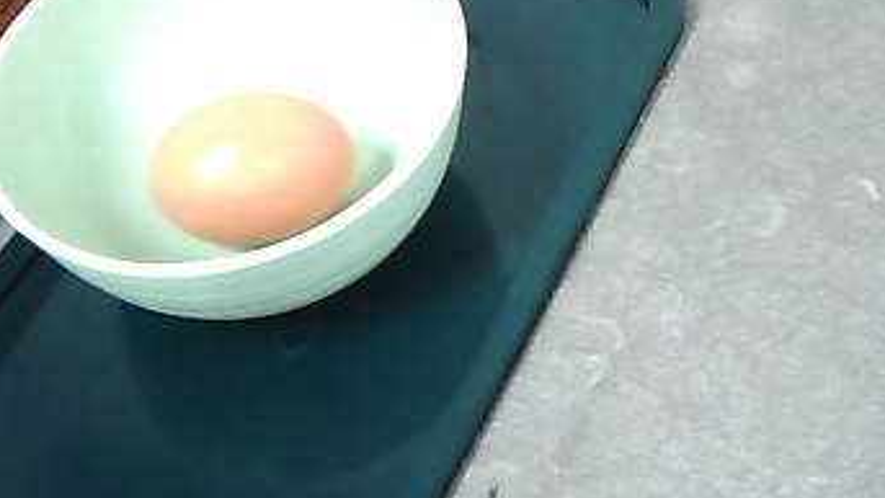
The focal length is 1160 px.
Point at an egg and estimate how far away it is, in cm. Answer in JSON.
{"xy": [248, 169], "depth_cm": 32.4}
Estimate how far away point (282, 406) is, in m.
0.327
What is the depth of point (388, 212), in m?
0.296
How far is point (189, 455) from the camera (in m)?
0.322
